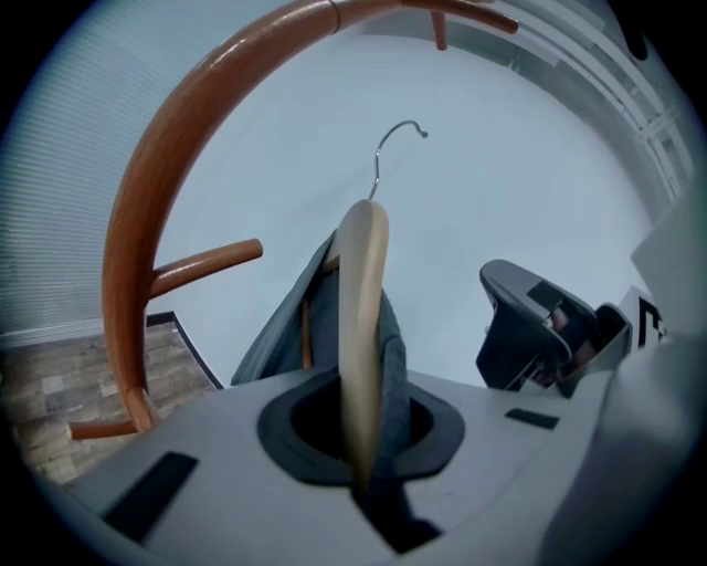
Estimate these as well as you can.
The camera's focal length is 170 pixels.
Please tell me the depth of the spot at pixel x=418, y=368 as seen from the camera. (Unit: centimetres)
47.3
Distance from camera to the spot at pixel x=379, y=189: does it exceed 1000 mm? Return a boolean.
false
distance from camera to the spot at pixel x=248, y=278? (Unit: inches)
21.7
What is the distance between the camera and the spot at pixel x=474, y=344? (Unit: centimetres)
43.7
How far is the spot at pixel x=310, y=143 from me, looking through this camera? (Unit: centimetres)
49.6
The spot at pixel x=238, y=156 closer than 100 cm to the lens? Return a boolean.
true
